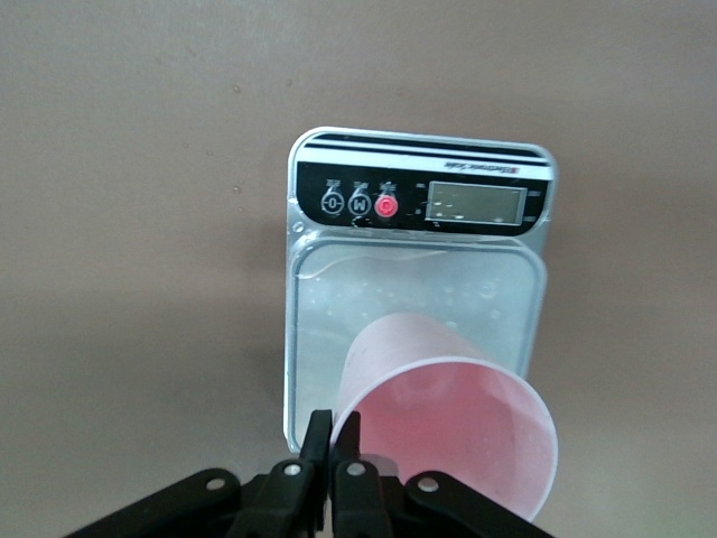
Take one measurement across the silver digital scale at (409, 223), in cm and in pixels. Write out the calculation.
Actual span ≈ 14.3 cm
Edges: (287, 289), (542, 292)
Span in pixels = √((542 − 287)² + (292 − 289)²) = 255 px
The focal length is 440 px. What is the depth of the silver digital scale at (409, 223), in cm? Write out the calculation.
Depth = focal length × actual span ÷ span in pixels = 440 × 14.3 ÷ 255 = 24.7 cm
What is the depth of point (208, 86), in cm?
22.8
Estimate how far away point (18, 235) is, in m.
0.243
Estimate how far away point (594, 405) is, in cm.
32.1
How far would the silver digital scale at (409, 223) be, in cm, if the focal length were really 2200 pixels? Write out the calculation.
Depth = focal length × actual span ÷ span in pixels = 2200 × 14.3 ÷ 255 = 123.4 cm
